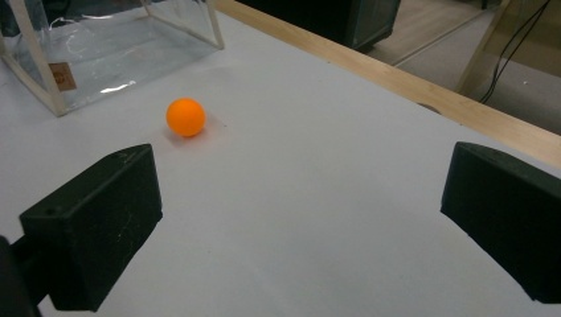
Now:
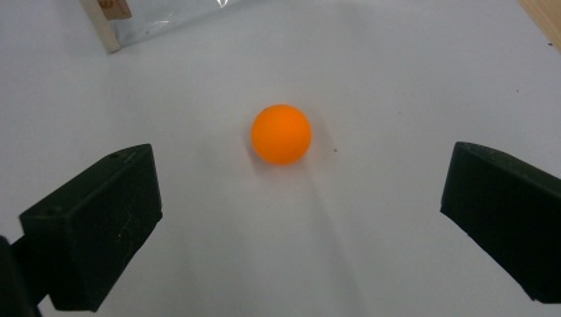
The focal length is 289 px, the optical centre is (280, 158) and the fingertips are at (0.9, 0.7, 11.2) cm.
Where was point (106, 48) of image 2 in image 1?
[56, 113]
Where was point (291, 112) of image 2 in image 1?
[188, 100]
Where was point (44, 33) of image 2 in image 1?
[4, 118]
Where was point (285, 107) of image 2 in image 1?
[183, 99]
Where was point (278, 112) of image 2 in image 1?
[180, 101]
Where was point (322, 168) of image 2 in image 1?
[220, 136]
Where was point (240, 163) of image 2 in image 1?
[163, 145]
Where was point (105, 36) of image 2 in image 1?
[57, 103]
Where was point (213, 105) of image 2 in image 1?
[140, 124]
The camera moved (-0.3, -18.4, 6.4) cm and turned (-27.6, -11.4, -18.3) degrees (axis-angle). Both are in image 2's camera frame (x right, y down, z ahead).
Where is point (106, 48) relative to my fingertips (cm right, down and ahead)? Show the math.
In image 1: (56, 113)
Lens distortion: small
Corrected for the turn = (56, 113) rotated by (27.6, 11.4, 18.3) degrees = (142, -111)
Parallax in y = -111 - 48 = -159 px
Pixels from centre = -111 - 158 = -269 px
Depth = (focal length * move down - pixels from centre * move ahead) / parallax = (289 * (-18.4) - (-269) * 6.4) / (-159) = (-5317.6 - (-1721.6)) / (-159) = -3596 / (-159) = 22.6 cm
Right of the camera = (x - centre x) * depth / focal length = (106 - 280) * 22.6 / 289 = -13.6 cm
Down from the camera = (y - centre y) * depth / focal length = (48 - 158) * 22.6 / 289 = -8.6 cm
Offset = (right, down, depth) - fingertips = (-13.6, -8.6, 22.6) - (0.9, 0.7, 11.2) = (-14.5, -9.3, 11.4) cm
Between the fingers? no
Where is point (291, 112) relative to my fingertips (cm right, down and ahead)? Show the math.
In image 1: (188, 100)
Lens distortion: small
Corrected for the turn = (188, 100) rotated by (27.6, 11.4, 18.3) degrees = (286, -93)
Parallax in y = -93 - 112 = -205 px
Pixels from centre = -93 - 158 = -251 px
Depth = (focal length * move down - pixels from centre * move ahead) / parallax = (289 * (-18.4) - (-251) * 6.4) / (-205) = (-5317.6 - (-1606.4)) / (-205) = -3711.2 / (-205) = 18.1 cm
Right of the camera = (x - centre x) * depth / focal length = (291 - 280) * 18.1 / 289 = 0.7 cm
Down from the camera = (y - centre y) * depth / focal length = (112 - 158) * 18.1 / 289 = -2.9 cm
Offset = (right, down, depth) - fingertips = (0.7, -2.9, 18.1) - (0.9, 0.7, 11.2) = (-0.2, -3.6, 6.9) cm
Between the fingers? no
